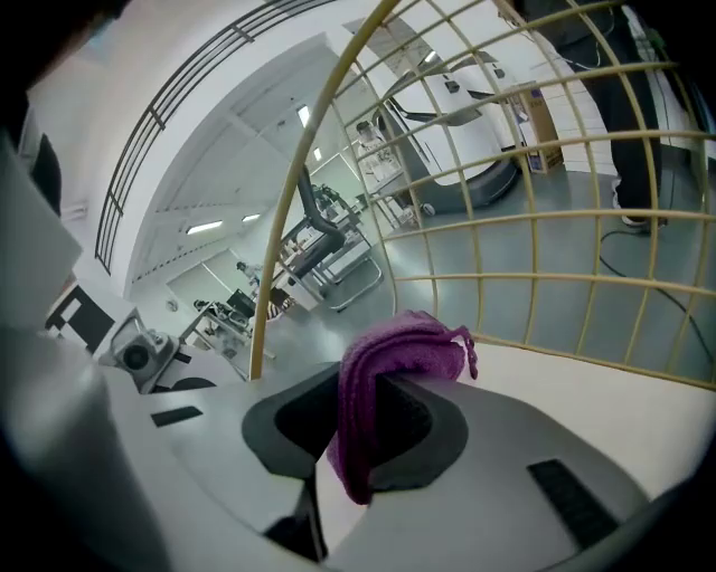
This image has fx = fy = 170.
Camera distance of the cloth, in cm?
About 8.7 centimetres.
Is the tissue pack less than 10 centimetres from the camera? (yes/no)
I don't see the tissue pack anywhere in the frame.
